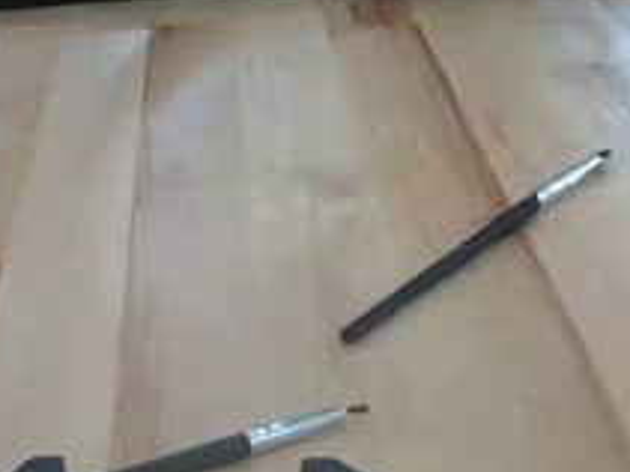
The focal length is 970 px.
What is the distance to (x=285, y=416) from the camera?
27.8cm

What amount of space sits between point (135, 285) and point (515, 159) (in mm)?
163

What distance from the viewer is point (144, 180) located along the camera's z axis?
39.2 cm

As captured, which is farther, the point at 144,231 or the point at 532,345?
the point at 144,231

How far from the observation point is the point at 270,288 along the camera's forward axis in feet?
1.088

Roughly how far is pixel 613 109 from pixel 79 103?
231 mm

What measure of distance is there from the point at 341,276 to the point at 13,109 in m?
0.202

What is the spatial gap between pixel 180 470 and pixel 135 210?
142mm

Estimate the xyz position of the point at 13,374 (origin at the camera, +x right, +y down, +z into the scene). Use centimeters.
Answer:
(-9.4, 4.3, 28.9)

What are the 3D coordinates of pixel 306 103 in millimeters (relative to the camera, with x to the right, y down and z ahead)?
(-7, -59, 452)

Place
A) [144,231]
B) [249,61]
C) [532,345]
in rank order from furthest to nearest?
[249,61] > [144,231] > [532,345]

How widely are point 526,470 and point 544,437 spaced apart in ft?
0.045

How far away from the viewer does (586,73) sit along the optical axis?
1.561ft

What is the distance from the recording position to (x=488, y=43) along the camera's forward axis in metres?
0.504

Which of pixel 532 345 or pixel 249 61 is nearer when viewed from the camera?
pixel 532 345

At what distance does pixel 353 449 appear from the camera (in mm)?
269

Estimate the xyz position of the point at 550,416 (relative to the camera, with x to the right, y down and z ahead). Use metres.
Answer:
(0.063, 0.051, 0.283)

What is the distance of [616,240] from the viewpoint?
0.361 meters

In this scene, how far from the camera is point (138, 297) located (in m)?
0.325

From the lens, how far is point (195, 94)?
460 mm

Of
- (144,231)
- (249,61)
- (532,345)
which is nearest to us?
(532,345)

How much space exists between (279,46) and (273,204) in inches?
6.03
